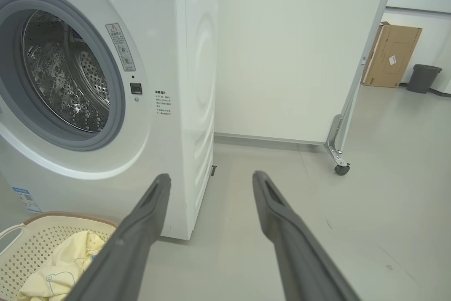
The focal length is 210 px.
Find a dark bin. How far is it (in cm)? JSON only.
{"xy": [423, 78], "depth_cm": 232.7}
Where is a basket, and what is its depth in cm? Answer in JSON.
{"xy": [6, 249], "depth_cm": 45.9}
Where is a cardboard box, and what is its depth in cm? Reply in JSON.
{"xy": [392, 54], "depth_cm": 230.5}
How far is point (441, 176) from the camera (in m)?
0.927
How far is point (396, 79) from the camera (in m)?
2.433
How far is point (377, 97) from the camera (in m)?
2.043
